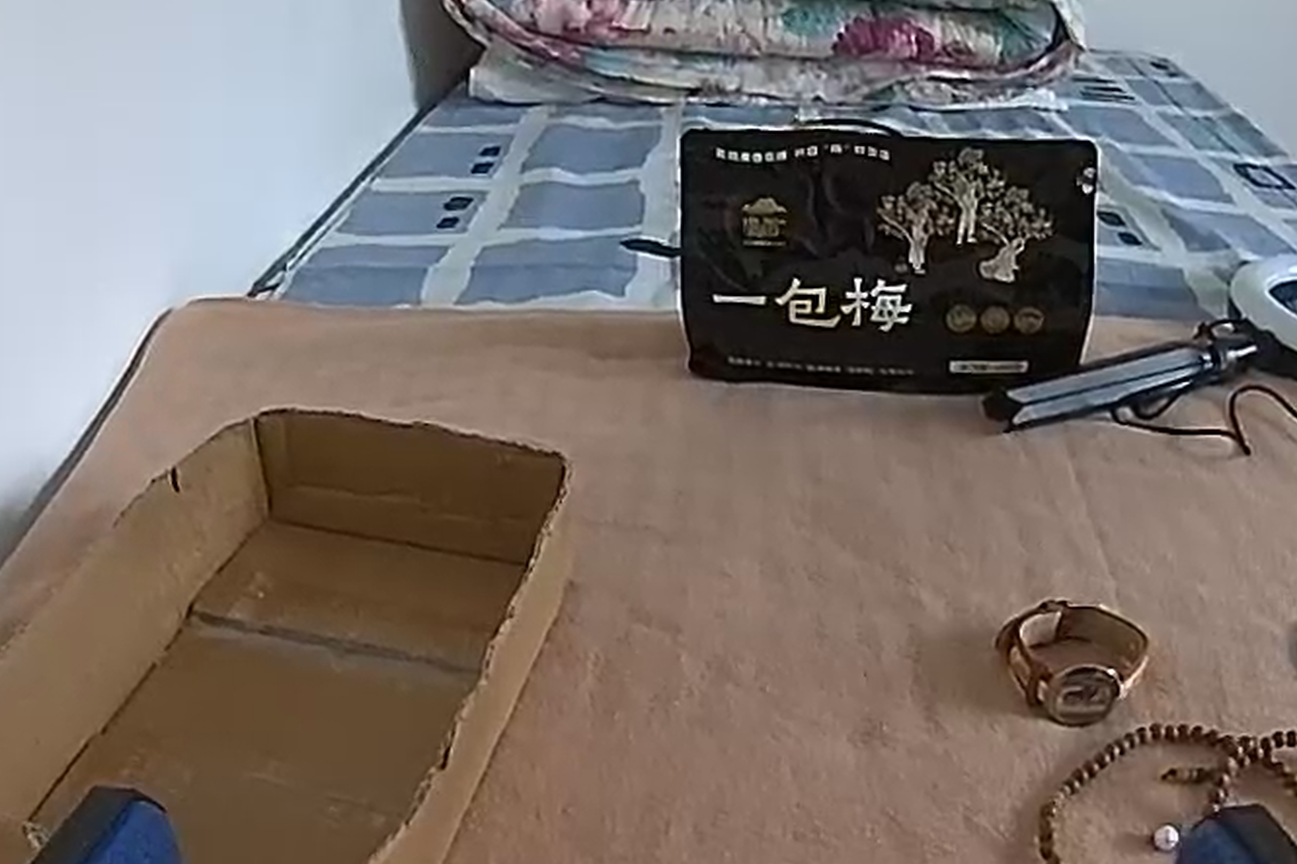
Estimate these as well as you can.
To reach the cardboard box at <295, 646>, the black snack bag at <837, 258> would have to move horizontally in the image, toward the left.
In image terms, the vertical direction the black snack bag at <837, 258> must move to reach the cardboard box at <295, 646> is down.
